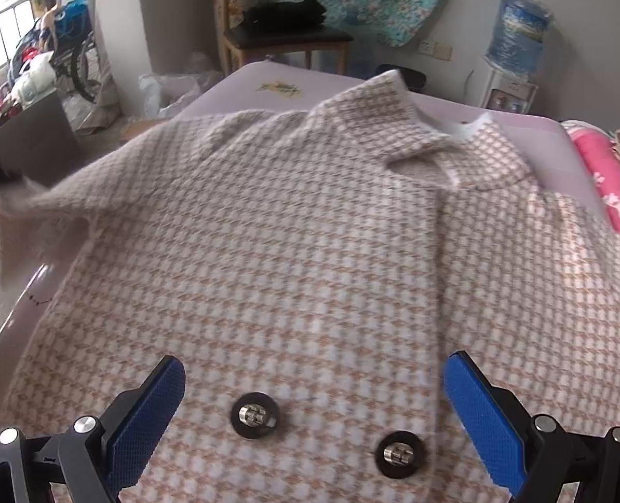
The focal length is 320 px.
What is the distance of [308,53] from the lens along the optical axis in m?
1.228

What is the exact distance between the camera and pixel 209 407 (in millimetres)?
160

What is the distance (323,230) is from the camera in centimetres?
24.5

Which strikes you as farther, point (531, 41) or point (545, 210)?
point (531, 41)

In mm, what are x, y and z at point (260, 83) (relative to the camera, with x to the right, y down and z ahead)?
(-76, -262, 444)

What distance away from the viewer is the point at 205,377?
0.565 feet

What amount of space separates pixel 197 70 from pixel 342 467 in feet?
5.487

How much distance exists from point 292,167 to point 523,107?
1539 mm

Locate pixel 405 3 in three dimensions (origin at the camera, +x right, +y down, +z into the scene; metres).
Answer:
(0.464, -1.239, 1.178)

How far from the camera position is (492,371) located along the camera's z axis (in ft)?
0.592

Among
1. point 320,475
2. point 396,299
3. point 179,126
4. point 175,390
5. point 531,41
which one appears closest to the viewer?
point 175,390

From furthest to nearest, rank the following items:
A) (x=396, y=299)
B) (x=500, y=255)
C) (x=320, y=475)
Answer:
(x=500, y=255) → (x=396, y=299) → (x=320, y=475)

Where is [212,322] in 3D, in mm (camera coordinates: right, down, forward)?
(-62, 45, 195)

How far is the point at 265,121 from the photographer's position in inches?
13.12

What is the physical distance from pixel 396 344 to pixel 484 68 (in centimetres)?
161.4

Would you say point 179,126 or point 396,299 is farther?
point 179,126

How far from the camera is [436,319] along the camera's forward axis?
199 mm

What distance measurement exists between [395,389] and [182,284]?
0.512ft

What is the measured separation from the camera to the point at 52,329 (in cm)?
17.7

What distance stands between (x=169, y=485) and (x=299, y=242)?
0.186m

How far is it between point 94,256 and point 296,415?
0.648ft

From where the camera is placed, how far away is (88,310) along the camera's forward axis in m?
0.193
